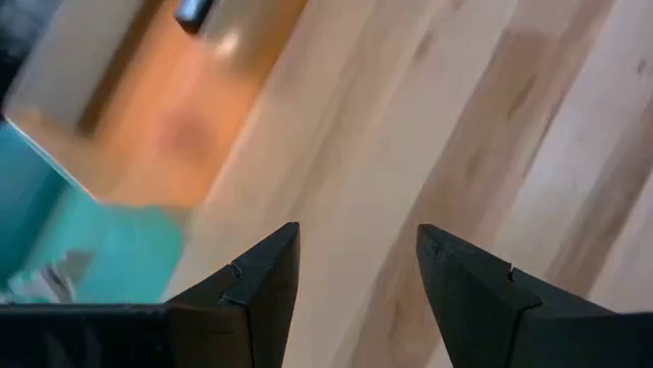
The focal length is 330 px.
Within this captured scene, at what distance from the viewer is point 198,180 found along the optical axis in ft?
0.845

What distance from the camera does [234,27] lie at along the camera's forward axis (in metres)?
0.211

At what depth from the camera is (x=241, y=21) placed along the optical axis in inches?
8.42

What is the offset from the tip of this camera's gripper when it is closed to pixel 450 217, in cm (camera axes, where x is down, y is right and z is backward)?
(-0.3, 5.6, -7.1)

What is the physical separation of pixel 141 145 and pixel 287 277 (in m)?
0.269

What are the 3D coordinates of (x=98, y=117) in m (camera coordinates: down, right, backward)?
(-0.070, -0.231, -0.328)

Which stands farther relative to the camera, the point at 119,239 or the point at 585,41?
the point at 119,239

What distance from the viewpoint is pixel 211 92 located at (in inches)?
10.84

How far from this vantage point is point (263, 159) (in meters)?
0.239

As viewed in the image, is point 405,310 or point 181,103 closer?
point 405,310

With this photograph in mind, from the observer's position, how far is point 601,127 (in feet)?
0.532

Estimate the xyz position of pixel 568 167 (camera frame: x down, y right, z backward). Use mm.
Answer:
(-10, 120, -164)

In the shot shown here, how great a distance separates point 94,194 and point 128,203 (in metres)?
0.018

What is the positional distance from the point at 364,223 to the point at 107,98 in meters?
0.298

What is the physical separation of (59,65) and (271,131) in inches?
8.52

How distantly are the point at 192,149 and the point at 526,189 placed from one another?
0.777 ft

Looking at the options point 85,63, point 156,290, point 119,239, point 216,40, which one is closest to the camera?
point 216,40

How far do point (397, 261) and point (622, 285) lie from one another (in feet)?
0.330

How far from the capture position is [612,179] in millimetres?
155

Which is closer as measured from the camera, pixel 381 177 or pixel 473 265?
pixel 473 265

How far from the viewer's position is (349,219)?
20.3 cm

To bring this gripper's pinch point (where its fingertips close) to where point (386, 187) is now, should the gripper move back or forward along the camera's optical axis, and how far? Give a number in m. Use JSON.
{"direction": "forward", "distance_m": 0.089}

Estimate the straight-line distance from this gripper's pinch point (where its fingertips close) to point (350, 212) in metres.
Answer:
0.094

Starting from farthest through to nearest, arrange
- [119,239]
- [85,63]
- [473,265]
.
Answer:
[85,63] > [119,239] > [473,265]

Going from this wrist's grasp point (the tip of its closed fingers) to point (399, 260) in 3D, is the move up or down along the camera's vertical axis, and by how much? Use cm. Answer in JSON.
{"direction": "down", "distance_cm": 2.2}

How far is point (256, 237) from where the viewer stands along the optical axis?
0.226 m

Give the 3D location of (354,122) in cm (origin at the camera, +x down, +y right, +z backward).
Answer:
(-4.3, 1.7, -21.8)
